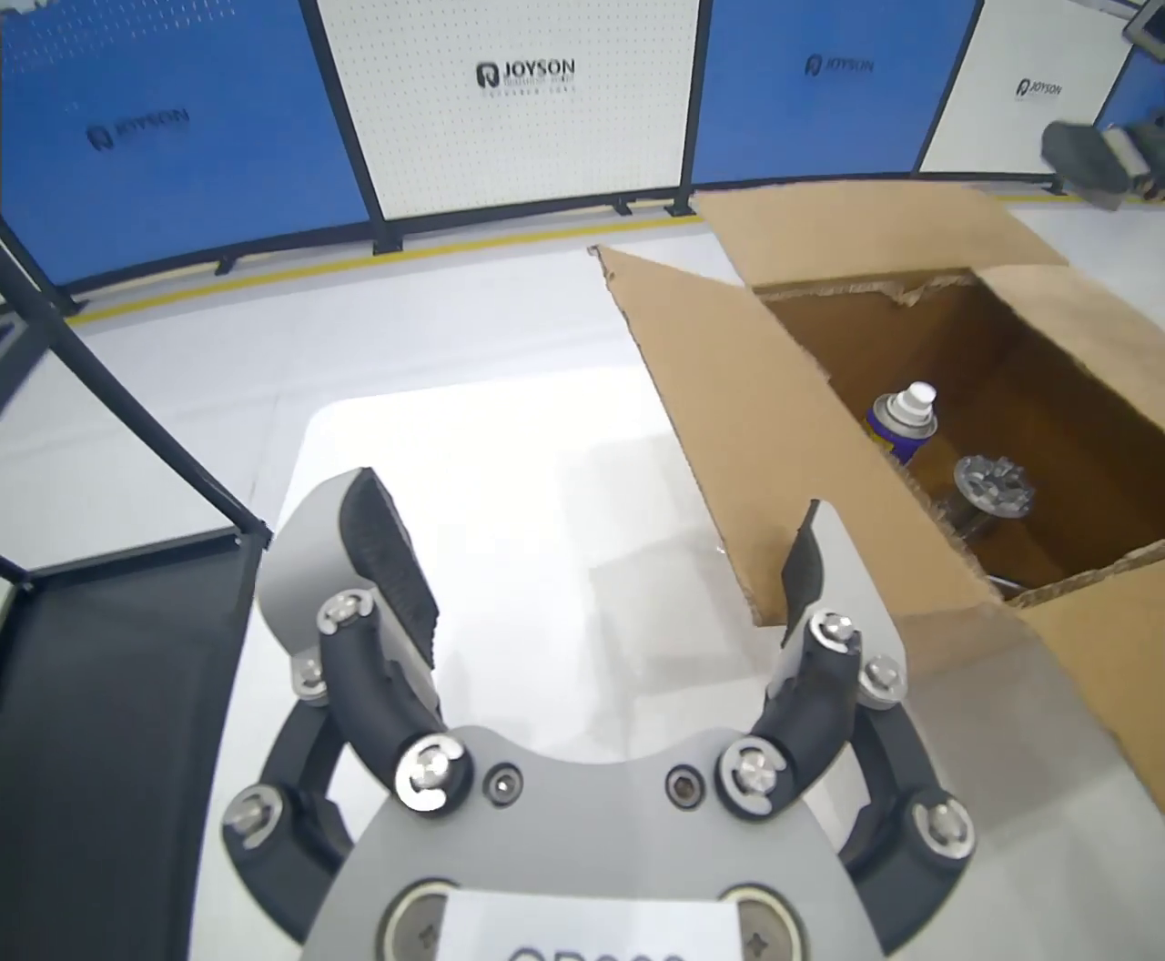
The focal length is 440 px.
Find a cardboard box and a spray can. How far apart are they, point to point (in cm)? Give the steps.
Cardboard box: at (876, 288), depth ≈ 30.7 cm
Spray can: at (899, 421), depth ≈ 28.9 cm
Offset in the image plane ≈ 10.0 cm
Depth offset = 30.7 − 28.9 = 1.8 cm
Total distance = √(offset in the image plane² + depth offset²) = √(10.0² + 1.8²) = 10.2 cm
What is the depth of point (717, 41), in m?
1.74
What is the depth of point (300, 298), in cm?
176.4
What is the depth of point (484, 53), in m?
1.60
